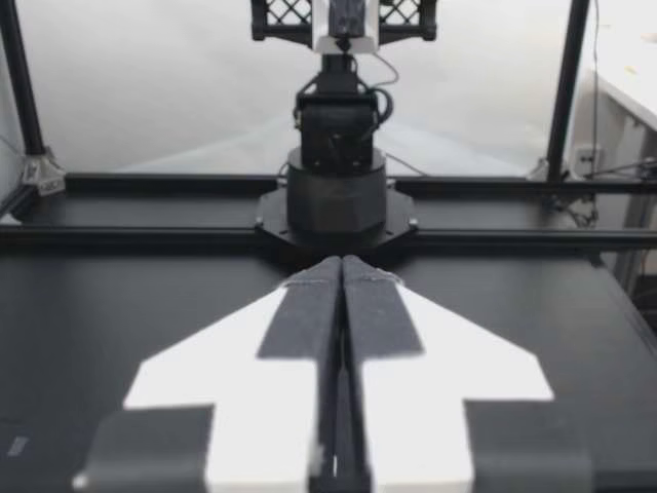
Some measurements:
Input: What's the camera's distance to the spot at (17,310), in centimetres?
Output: 68.7
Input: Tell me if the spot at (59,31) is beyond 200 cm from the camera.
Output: no
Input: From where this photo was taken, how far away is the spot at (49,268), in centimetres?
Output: 76.4
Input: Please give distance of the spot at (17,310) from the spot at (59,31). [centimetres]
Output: 46.6
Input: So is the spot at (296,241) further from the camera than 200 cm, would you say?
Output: no
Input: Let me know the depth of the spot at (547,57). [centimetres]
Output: 98.5
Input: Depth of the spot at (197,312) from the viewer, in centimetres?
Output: 68.0
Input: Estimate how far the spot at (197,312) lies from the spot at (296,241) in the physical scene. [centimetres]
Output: 14.8
